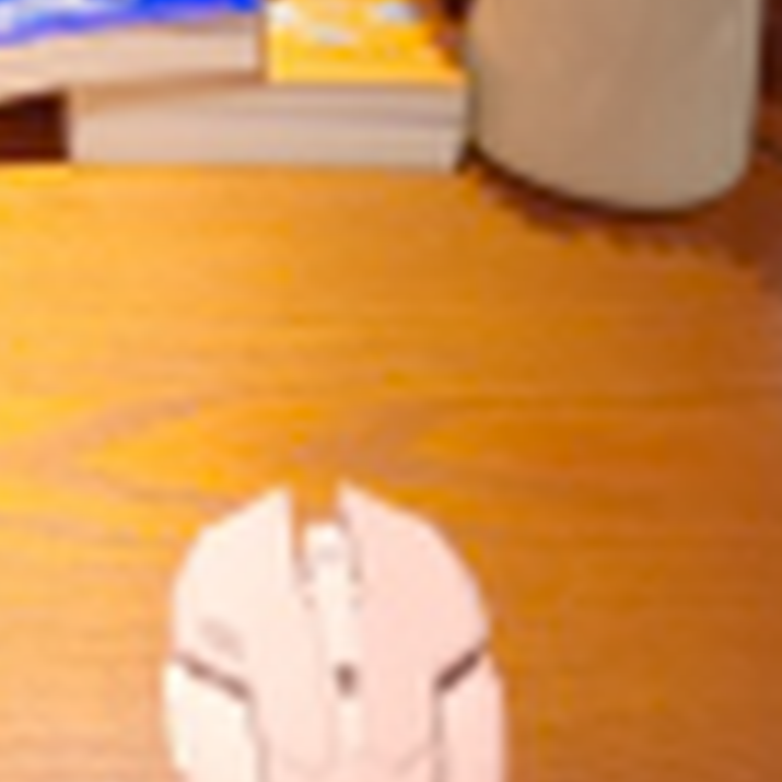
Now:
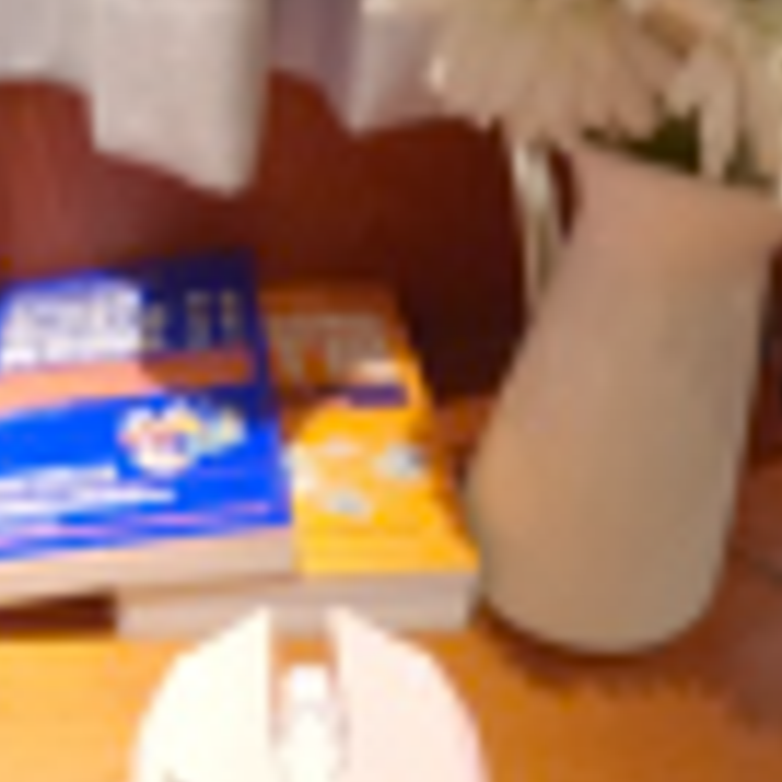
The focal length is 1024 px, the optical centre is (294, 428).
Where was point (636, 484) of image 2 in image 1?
out of view
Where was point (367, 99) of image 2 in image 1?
out of view
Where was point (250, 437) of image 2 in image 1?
out of view
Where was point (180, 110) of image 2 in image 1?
out of view
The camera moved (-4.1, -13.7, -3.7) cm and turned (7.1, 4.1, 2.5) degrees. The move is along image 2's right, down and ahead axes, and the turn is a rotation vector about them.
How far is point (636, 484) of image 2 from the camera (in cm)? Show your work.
In image 1: out of view, so can't triangulate
Estimated depth ≈ 38.0 cm
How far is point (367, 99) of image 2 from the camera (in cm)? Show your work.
In image 1: out of view, so can't triangulate
Estimated depth ≈ 39.9 cm
